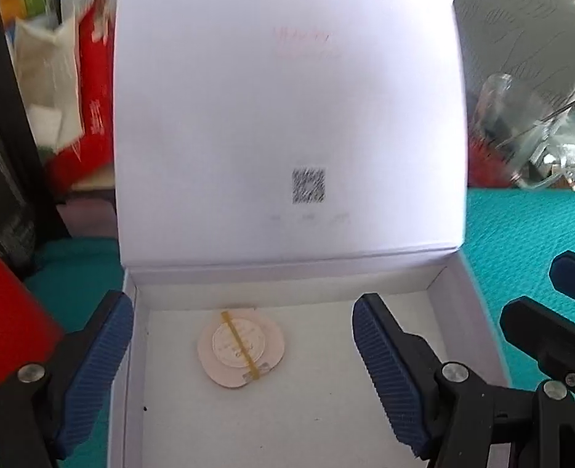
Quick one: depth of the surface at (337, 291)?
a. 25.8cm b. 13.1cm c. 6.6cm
a
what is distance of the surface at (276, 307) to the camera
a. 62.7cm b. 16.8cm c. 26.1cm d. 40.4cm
c
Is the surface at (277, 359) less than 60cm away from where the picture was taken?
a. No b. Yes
b
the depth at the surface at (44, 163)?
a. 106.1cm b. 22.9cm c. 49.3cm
b
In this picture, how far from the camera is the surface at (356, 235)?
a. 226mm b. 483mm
a
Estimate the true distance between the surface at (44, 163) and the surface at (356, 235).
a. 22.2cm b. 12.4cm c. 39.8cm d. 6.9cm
a
